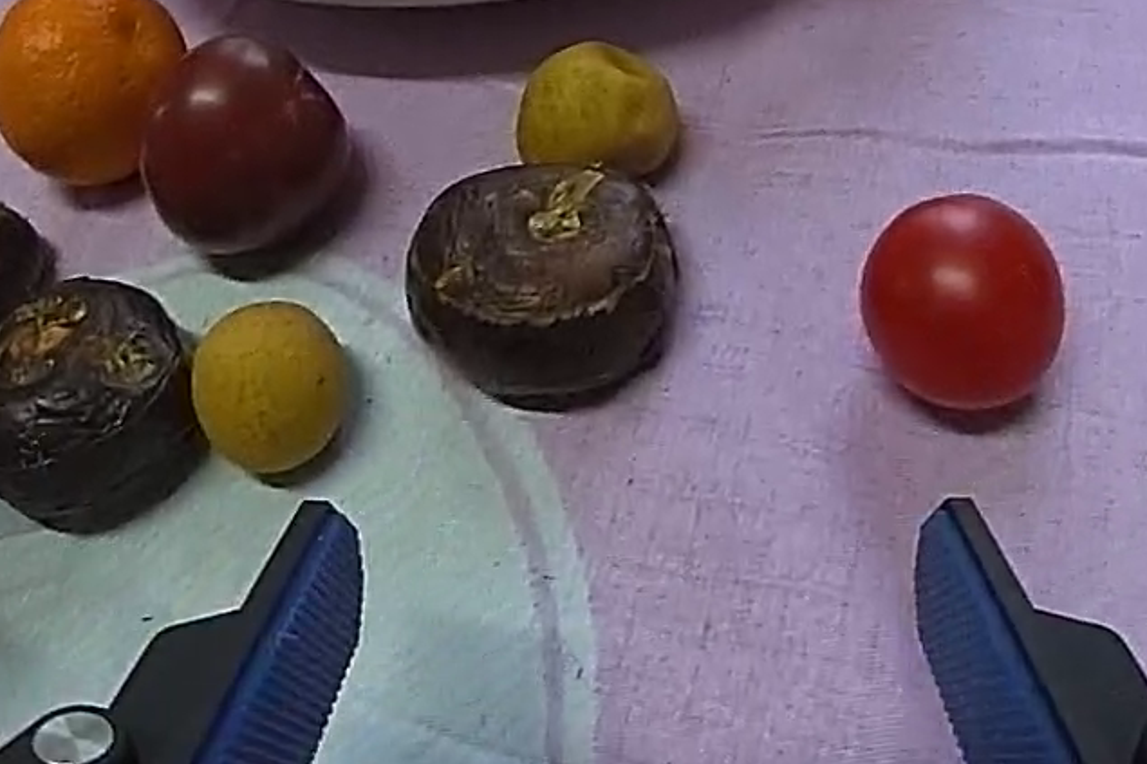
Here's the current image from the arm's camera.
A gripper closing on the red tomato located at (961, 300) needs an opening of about 29 millimetres.
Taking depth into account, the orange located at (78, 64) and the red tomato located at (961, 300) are 168 millimetres apart.
